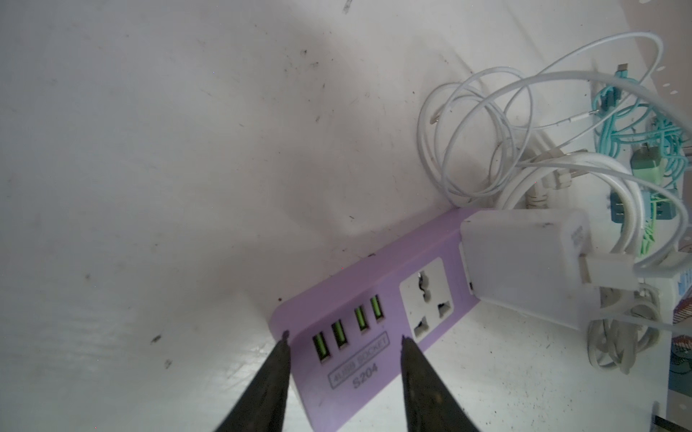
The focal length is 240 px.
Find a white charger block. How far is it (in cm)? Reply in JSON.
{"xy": [522, 248], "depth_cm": 11.7}
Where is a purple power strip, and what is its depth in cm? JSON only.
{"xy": [337, 383], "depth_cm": 10.8}
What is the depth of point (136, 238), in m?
0.100
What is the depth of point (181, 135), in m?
0.108
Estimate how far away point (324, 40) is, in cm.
14.1
